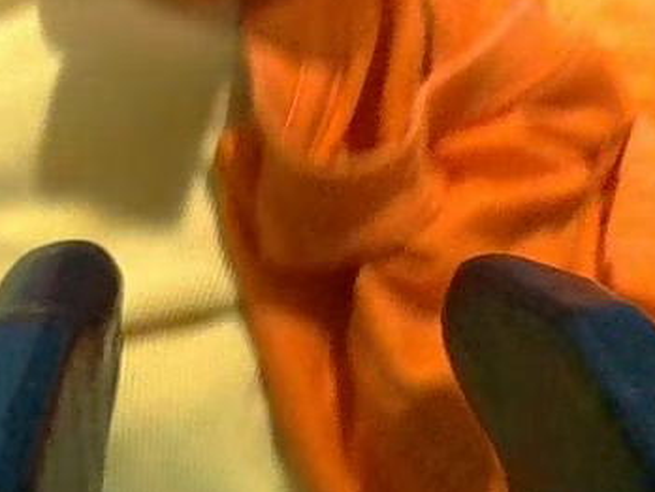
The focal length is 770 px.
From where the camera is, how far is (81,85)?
0.471ft

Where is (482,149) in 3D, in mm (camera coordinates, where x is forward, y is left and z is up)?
(159, -31, 19)

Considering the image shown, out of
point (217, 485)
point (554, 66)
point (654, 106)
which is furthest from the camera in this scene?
point (654, 106)

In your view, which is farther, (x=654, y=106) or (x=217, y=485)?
(x=654, y=106)

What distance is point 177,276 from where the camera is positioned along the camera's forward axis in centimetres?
13.5

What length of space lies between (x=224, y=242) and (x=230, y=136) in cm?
2.1

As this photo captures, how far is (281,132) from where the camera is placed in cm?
13.8

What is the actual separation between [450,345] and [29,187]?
8.1 cm

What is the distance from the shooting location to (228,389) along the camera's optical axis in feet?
0.429

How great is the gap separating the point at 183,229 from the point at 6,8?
0.058 metres

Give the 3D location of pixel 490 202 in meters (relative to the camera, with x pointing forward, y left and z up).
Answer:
(0.153, -0.031, 0.008)

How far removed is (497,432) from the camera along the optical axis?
96 millimetres

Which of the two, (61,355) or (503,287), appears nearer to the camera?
(61,355)

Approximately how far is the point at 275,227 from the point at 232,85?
0.032 metres

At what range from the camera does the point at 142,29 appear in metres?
0.148

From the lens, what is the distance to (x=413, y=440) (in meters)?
0.127

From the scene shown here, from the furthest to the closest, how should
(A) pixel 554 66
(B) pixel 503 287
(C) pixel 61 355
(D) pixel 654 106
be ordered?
1. (D) pixel 654 106
2. (A) pixel 554 66
3. (B) pixel 503 287
4. (C) pixel 61 355

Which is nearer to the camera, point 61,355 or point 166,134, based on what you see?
point 61,355

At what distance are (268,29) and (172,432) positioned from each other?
0.078 meters

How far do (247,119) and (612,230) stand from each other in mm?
85

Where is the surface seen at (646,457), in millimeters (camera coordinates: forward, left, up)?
(65, -25, -17)

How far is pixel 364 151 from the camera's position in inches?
5.80

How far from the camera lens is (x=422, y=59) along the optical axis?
0.495ft
